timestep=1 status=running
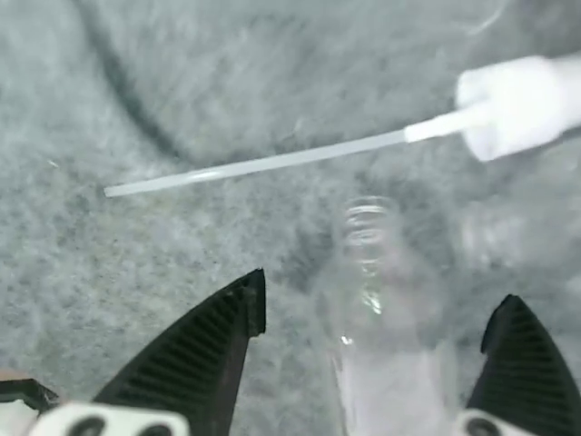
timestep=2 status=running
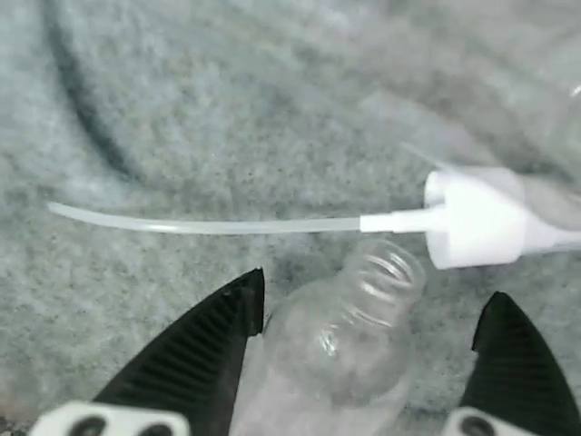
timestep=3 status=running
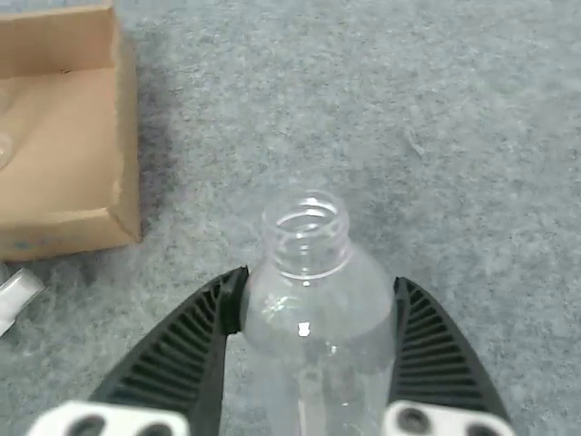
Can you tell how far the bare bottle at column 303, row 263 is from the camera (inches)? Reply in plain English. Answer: Relative to the camera, the bare bottle at column 303, row 263 sits at a depth of 4 in.
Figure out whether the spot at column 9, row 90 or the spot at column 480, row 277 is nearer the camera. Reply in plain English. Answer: Depth-wise, of the spot at column 480, row 277 and the spot at column 9, row 90, the nearer is the spot at column 480, row 277.
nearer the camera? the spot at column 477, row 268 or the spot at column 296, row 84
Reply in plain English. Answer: Checking the spot at column 477, row 268 against the spot at column 296, row 84, the one with less depth is the spot at column 477, row 268.
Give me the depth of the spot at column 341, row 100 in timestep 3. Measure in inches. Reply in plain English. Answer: The distance from the camera to the spot at column 341, row 100 in timestep 3 is 13 in.
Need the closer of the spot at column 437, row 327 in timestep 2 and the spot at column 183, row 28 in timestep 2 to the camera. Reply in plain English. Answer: Between the spot at column 437, row 327 in timestep 2 and the spot at column 183, row 28 in timestep 2, the one closer to the camera is the spot at column 183, row 28 in timestep 2.
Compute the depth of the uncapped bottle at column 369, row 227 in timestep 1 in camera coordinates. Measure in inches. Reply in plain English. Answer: The uncapped bottle at column 369, row 227 in timestep 1 has a depth from the camera of 5 in.
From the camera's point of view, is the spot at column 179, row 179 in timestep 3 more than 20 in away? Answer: No.
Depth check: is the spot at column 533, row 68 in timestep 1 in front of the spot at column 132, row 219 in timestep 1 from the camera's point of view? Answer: Yes.
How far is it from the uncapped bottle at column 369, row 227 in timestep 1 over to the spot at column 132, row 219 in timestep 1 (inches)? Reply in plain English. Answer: The segment joining the uncapped bottle at column 369, row 227 in timestep 1 and the spot at column 132, row 219 in timestep 1 has a length of 3 in.
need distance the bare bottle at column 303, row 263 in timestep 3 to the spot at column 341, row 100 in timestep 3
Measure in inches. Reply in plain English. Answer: A straight line from the bare bottle at column 303, row 263 in timestep 3 to the spot at column 341, row 100 in timestep 3 would be 10 in long.
